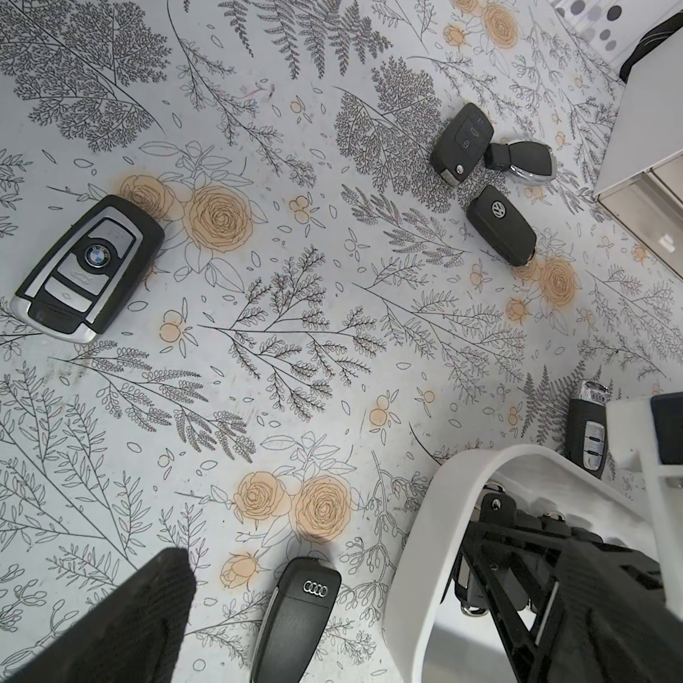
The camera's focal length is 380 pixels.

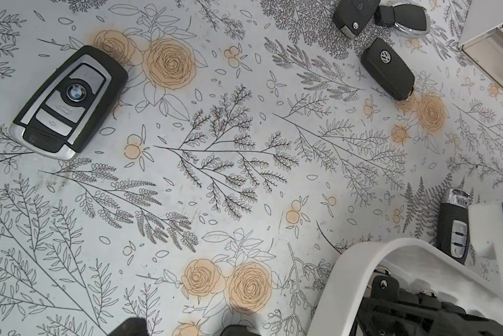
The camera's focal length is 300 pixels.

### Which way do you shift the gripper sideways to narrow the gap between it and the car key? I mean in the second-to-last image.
right

